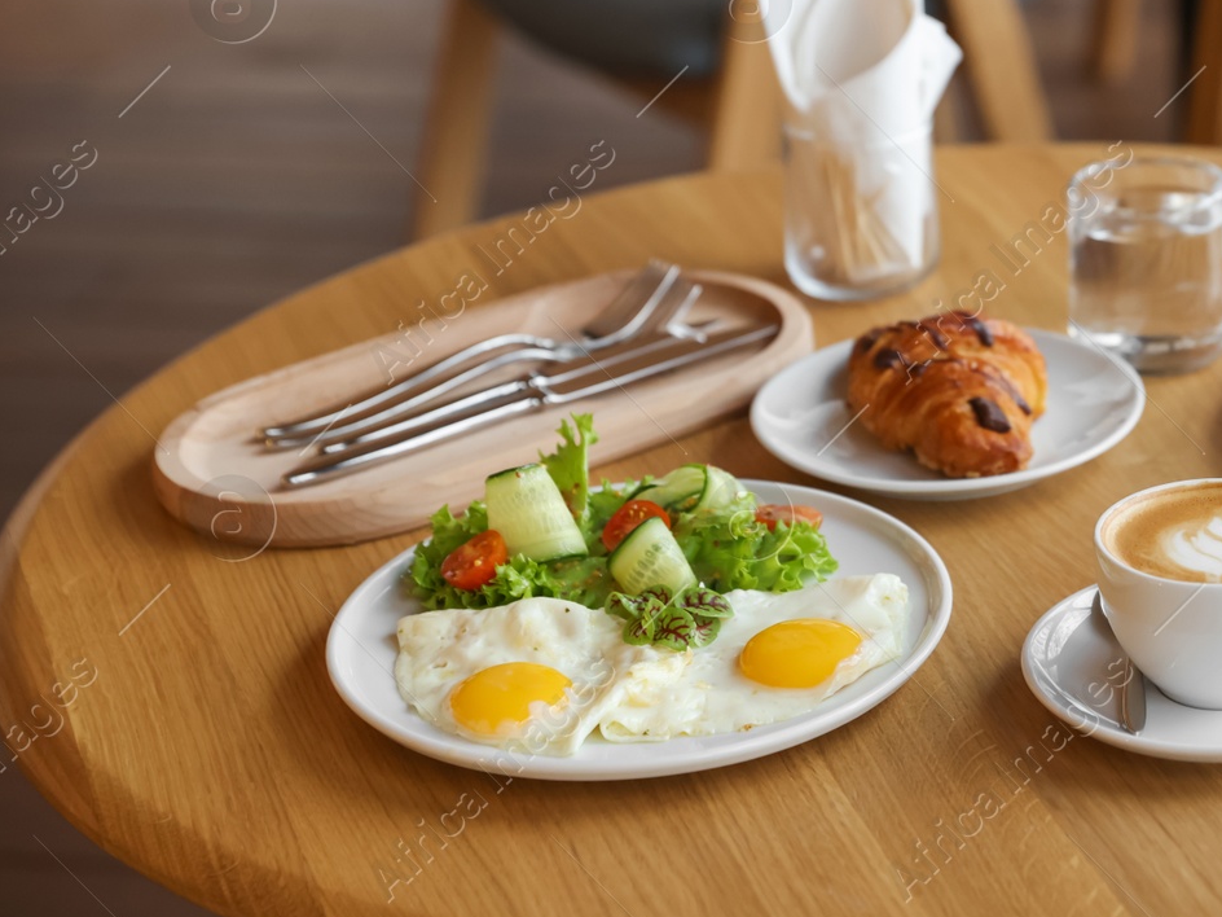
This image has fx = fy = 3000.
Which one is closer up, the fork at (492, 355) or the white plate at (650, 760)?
the white plate
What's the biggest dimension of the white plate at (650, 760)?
about 0.23 m
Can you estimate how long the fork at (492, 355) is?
about 0.20 m
